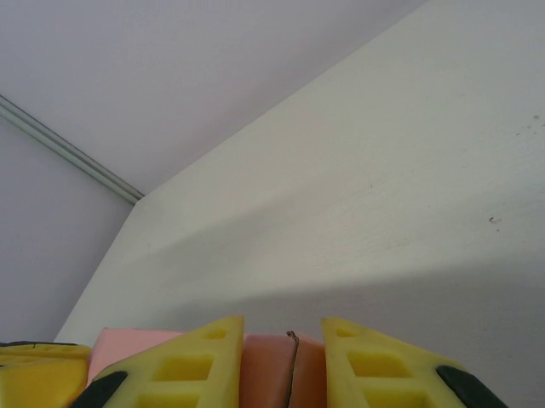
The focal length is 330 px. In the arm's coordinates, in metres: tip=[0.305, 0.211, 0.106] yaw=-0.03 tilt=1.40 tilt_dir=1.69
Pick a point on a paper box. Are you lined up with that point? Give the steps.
Paper box: pixel (282, 370)
Going straight down, the gripper lands at: (277, 330)
Offset right in the picture ≈ 0.002 m
Offset up in the picture ≈ -0.012 m
Picture right, in the arm's axes = (cos(yaw), sin(yaw)) = (cos(-0.03), sin(-0.03)) = (1.000, -0.030)
Picture up, in the arm's axes = (-sin(yaw), cos(yaw)) = (0.030, 1.000)
Move = offset right · picture right + offset up · picture up = 0.002 · (1.000, -0.030) + (-0.012) · (0.030, 1.000) = (0.002, -0.012) m
Goal = tip + move = (0.305, 0.211) + (0.002, -0.012) = (0.307, 0.199) m
Distance to move = √(0.002² + (-0.012)²) = 0.012 m
Lined up (within 0.02 m)? 0.012 < 0.02, so yes
